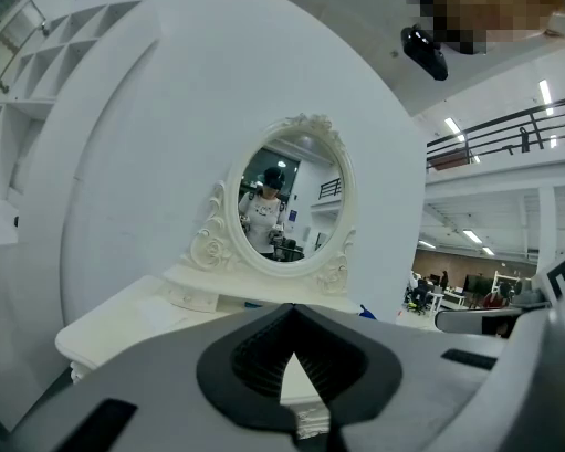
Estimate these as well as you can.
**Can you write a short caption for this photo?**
A gripper's view of an ornate vanity in a bright, open workspace.

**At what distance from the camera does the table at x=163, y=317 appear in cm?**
36.8 centimetres

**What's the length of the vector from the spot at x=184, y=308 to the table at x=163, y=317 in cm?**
7.9 centimetres

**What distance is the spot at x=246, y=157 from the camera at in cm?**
60.6 centimetres

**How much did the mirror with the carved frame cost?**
The photo can't tell me what the mirror cost.

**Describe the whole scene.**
A cream dressing table with an ornate oval mirror stands against a white wall, seen past a grey and black gripper in the foreground. The mirror reflects a person in a dark cap and a light top. To the right is a large, open indoor space with ceiling lights, a dark upper railing and people in the distance.

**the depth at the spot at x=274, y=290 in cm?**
59.9 centimetres

